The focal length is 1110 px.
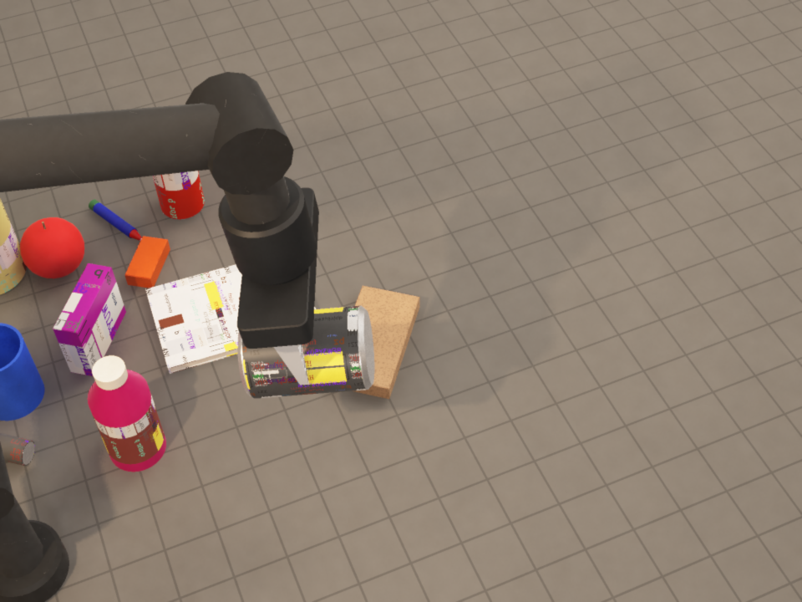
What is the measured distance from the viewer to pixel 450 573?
3.424ft

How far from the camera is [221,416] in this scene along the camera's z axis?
1157mm

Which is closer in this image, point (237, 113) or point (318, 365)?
point (237, 113)

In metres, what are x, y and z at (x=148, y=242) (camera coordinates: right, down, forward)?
(-0.294, -0.069, 1.287)

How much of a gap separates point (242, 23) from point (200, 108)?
870 millimetres

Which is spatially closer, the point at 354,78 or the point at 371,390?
the point at 371,390

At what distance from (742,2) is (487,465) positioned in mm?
861

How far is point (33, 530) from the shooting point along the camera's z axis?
1003 mm

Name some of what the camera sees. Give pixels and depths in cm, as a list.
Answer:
- can (324, 358): 94.0 cm
- bottle (125, 415): 104.3 cm

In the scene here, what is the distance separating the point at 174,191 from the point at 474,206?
358mm

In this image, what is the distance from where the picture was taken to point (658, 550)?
1.056 m

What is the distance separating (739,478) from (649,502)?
0.097m

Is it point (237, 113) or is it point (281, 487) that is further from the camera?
point (281, 487)

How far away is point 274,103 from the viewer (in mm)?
1466

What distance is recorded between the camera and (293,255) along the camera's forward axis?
0.839 metres

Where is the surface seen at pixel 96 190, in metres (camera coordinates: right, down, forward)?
(-0.377, -0.137, 1.368)

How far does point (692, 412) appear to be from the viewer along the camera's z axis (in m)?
1.153

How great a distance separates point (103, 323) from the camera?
1189 millimetres
